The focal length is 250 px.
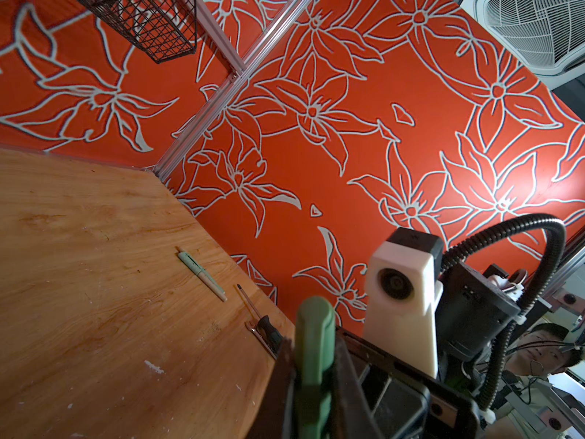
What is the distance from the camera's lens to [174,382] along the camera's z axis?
348mm

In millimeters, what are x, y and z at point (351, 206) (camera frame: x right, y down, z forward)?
(182, -37, 737)

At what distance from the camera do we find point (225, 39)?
602 mm

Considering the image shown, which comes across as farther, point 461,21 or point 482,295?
point 461,21

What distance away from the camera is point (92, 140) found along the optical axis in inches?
22.59

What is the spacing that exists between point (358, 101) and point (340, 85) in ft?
0.241

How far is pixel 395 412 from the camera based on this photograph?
129 millimetres

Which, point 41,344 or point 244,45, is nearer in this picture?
point 41,344

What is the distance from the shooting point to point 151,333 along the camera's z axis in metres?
0.377

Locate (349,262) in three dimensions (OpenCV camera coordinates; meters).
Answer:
(0.178, 0.121, 0.751)

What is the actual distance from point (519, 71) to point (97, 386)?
106.1cm

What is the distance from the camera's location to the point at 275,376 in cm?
7.7

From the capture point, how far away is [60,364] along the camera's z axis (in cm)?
27.9

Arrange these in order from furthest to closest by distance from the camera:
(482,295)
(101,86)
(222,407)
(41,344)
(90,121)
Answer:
(90,121) → (101,86) → (222,407) → (41,344) → (482,295)

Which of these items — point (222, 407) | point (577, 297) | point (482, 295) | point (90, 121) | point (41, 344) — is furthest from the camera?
point (577, 297)

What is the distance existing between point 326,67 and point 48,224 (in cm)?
71.6

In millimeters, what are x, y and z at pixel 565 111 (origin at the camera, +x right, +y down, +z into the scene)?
(749, -275, 617)

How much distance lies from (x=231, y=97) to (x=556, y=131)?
0.937 metres

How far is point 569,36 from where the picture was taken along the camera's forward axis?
1.390m

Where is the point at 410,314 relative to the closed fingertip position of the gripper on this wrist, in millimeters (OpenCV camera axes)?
(60, 1, 39)

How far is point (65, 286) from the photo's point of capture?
1.114 ft

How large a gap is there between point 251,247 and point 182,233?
22.9 centimetres

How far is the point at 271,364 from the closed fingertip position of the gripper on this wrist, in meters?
0.477

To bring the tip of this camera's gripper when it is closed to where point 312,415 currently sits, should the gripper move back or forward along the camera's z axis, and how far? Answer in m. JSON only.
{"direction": "back", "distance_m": 0.028}

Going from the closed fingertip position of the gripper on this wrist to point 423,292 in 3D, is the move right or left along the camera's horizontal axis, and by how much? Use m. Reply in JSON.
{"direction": "right", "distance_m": 0.064}

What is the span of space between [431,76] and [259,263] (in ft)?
2.400
